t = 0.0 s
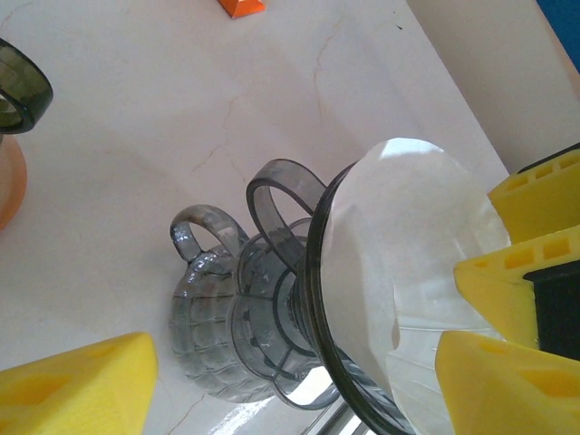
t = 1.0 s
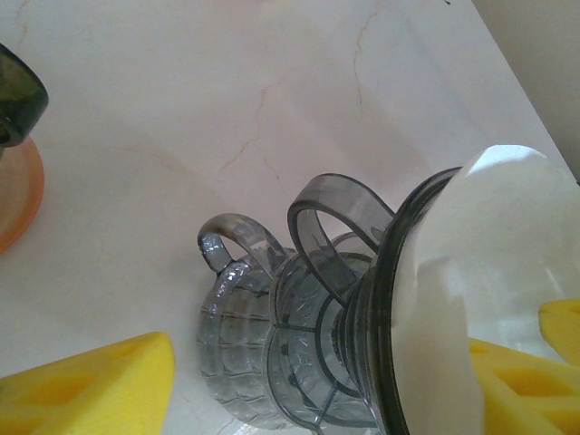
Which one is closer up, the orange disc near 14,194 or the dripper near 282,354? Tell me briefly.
The dripper is nearer.
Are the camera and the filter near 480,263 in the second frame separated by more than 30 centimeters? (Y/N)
N.
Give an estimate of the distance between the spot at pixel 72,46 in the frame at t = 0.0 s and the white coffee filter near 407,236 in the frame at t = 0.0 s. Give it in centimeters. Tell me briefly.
Estimated: 27.7 centimeters.
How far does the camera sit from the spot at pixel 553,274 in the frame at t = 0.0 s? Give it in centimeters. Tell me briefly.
About 11.2 centimeters.
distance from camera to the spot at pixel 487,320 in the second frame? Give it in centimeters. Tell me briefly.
That's 13.0 centimeters.
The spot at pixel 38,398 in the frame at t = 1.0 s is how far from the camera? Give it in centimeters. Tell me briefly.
Around 6.3 centimeters.
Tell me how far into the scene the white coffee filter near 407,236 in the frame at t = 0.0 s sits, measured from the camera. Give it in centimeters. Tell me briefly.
Depth: 14.8 centimeters.
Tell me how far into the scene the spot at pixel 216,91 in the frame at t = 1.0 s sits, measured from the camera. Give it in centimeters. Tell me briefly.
Roughly 27.6 centimeters from the viewpoint.
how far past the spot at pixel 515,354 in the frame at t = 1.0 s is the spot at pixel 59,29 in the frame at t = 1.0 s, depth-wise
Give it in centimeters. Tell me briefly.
Just about 15.9 centimeters.
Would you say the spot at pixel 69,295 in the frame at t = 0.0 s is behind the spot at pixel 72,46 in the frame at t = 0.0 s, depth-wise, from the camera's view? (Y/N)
N.
